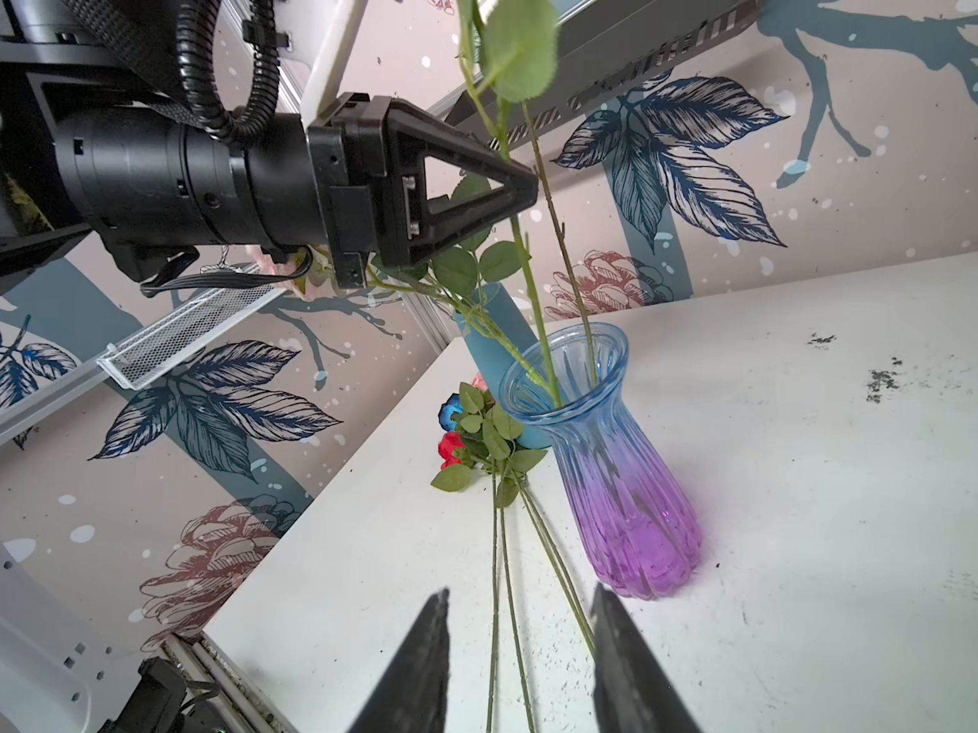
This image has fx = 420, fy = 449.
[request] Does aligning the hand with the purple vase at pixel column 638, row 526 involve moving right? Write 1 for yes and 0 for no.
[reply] 1
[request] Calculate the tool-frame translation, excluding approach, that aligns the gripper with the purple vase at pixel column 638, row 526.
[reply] 3.8 in to the right; 6.6 in down
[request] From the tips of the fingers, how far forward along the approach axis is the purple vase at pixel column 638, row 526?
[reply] Approx. 7.2 in
